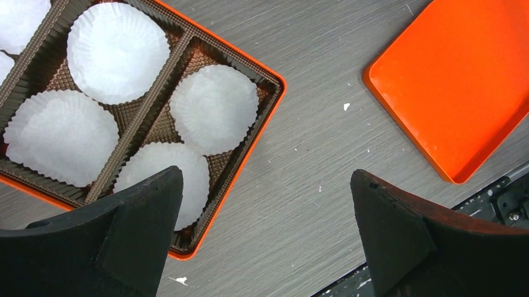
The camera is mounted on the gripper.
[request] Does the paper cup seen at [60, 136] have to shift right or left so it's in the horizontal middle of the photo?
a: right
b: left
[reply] a
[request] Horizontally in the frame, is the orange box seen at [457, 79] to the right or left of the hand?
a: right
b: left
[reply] a
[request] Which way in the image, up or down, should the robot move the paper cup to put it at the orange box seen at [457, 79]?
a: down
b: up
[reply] b
